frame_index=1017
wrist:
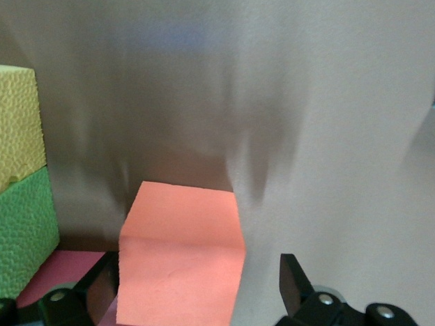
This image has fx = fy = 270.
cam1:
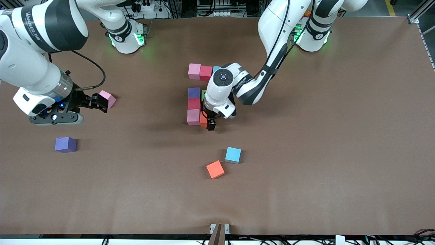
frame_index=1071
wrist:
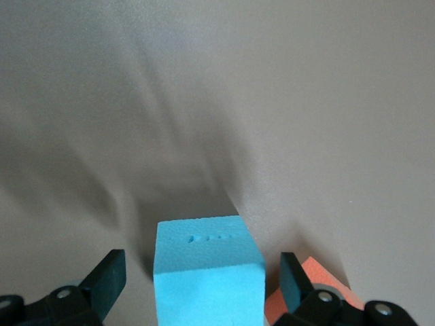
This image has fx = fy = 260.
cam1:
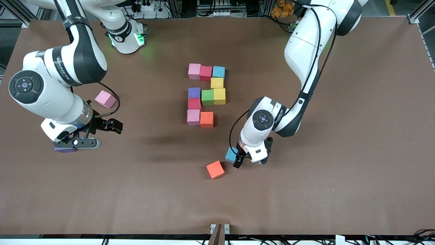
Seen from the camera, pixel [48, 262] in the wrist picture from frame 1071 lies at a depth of 18 cm.
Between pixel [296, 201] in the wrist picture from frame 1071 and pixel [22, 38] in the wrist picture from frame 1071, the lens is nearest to pixel [22, 38] in the wrist picture from frame 1071.
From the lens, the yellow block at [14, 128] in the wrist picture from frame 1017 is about 14 cm away.
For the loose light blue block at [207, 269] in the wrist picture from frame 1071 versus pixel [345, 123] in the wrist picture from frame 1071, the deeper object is pixel [345, 123] in the wrist picture from frame 1071.
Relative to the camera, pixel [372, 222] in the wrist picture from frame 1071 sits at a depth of 22 cm.
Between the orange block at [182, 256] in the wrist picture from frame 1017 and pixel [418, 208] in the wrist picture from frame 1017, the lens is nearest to the orange block at [182, 256] in the wrist picture from frame 1017.
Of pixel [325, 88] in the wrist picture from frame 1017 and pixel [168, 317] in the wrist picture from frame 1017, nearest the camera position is pixel [168, 317] in the wrist picture from frame 1017.
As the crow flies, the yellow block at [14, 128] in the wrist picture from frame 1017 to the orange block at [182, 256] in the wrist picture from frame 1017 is 11 cm.
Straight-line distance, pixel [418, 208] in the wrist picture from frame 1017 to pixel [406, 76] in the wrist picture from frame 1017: 10 cm.
